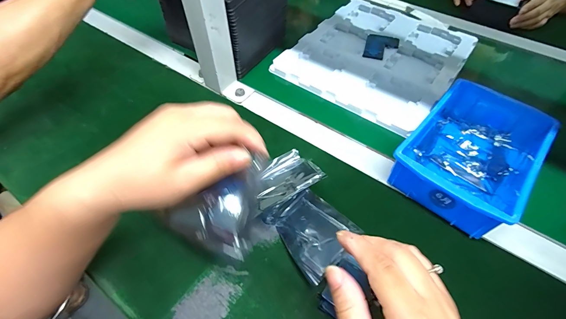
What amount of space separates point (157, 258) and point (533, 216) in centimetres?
55.1

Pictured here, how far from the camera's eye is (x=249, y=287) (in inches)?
11.93

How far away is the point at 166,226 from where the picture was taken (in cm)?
33.2

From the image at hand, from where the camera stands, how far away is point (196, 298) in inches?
11.65

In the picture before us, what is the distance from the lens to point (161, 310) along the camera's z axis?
0.951 ft

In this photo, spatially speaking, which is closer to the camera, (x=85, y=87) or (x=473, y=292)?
(x=473, y=292)

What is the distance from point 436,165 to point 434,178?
8.8 cm

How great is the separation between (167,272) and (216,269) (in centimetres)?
5.3

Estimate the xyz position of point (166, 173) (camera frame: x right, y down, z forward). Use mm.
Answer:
(-79, 9, 193)

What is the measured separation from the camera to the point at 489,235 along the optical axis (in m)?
0.34

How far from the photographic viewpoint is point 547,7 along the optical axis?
58.6 cm

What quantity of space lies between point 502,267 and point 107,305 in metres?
1.17

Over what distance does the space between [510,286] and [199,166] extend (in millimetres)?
381

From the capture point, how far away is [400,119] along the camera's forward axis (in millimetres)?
447

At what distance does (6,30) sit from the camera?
0.33 metres

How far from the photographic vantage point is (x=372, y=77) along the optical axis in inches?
19.93

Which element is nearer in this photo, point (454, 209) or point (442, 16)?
point (454, 209)

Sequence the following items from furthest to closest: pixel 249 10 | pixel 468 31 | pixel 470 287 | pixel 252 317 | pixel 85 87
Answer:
pixel 468 31 → pixel 85 87 → pixel 249 10 → pixel 470 287 → pixel 252 317

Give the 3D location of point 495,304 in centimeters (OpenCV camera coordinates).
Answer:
(24.9, 17.0, 33.7)

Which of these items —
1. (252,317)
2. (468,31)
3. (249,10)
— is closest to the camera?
(252,317)

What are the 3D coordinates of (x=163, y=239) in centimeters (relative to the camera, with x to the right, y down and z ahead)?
(-13.6, 9.1, 32.8)

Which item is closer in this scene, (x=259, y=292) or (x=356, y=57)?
(x=259, y=292)

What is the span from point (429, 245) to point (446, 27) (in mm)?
482
